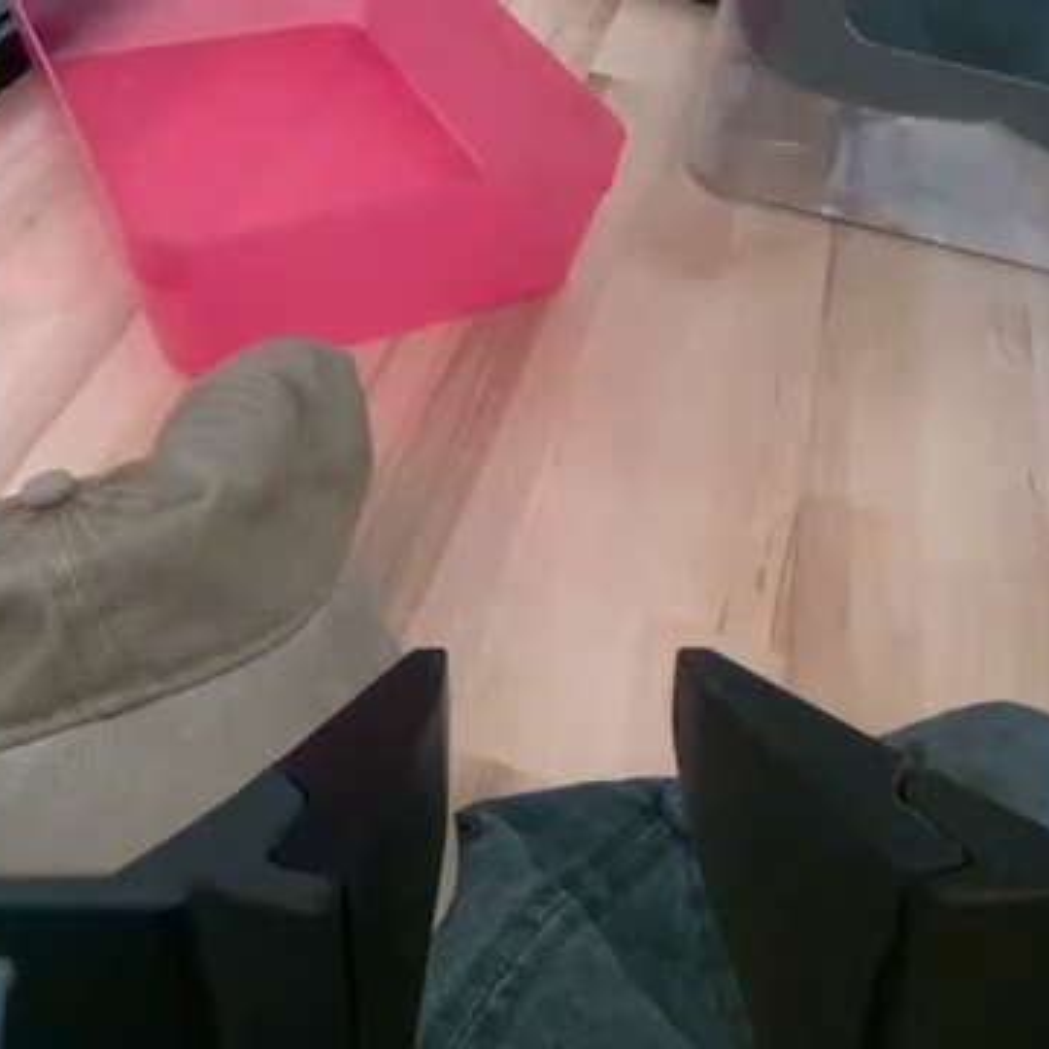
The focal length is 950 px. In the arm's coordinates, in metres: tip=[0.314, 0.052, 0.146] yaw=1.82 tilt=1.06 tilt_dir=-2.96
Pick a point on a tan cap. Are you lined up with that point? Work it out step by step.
Tan cap: pixel (36, 630)
Going straight down, the gripper lands at: (468, 980)
Gap right in the picture ≈ -0.096 m
Gap up in the picture ≈ 0.056 m
Picture right, in the arm's axes = (cos(yaw), sin(yaw)) = (cos(1.82), sin(1.82)) = (-0.247, 0.969)
Picture up, in the arm's axes = (-sin(yaw), cos(yaw)) = (-0.969, -0.247)
Move = gap right · picture right + gap up · picture up = -0.096 · (-0.247, 0.969) + 0.056 · (-0.969, -0.247) = (-0.031, -0.107) m
New position = tip + move = (0.314, 0.052) + (-0.031, -0.107) = (0.283, -0.055) m
Distance to move = √((-0.031)² + (-0.107)²) = 0.111 m
Lined up (within 0.02 m)? 0.111 ≥ 0.02, so no
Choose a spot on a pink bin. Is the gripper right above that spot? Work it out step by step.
Pink bin: pixel (313, 161)
Going straight down, the gripper lands at: (468, 980)
Gap right in the picture ≈ -0.073 m
Gap up in the picture ≈ 0.356 m
Picture right, in the arm's axes = (cos(yaw), sin(yaw)) = (cos(1.82), sin(1.82)) = (-0.247, 0.969)
Picture up, in the arm's axes = (-sin(yaw), cos(yaw)) = (-0.969, -0.247)
Move = gap right · picture right + gap up · picture up = -0.073 · (-0.247, 0.969) + 0.356 · (-0.969, -0.247) = (-0.327, -0.159) m
New position = tip + move = (0.314, 0.052) + (-0.327, -0.159) = (-0.013, -0.107) m
Distance to move = √((-0.327)² + (-0.159)²) = 0.364 m
Lined up (within 0.02 m)? 0.364 ≥ 0.02, so no
